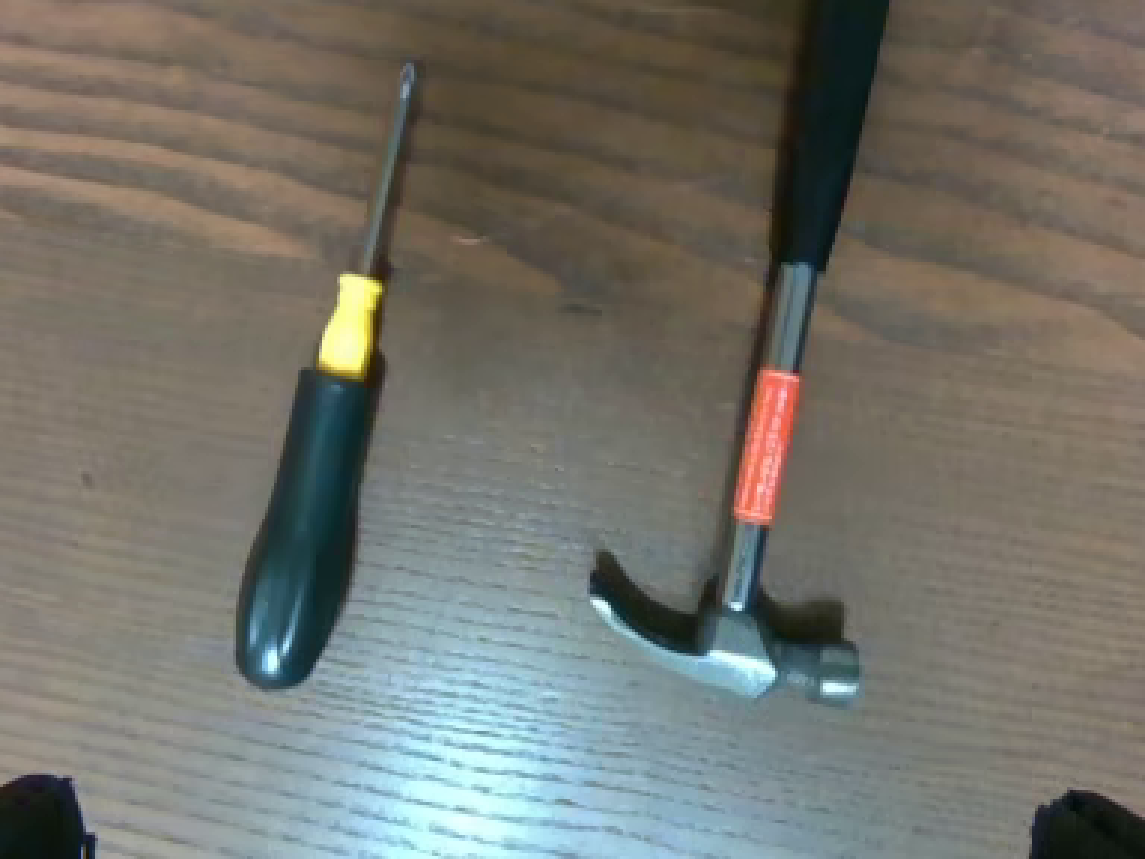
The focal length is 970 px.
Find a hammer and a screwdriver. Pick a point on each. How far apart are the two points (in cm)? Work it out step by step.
Hammer: pixel (717, 645), depth ≈ 22.8 cm
Screwdriver: pixel (293, 589), depth ≈ 22.6 cm
Offset in the image plane ≈ 10.0 cm
Depth offset = 22.8 - 22.6 = 0.2 cm
Straight-line distance = √(offset in the image plane² + depth offset²) = √(10.0² + 0.2²) = 10.0 cm
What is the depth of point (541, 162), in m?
0.23
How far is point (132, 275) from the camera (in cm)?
23.8
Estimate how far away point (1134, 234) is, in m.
0.23
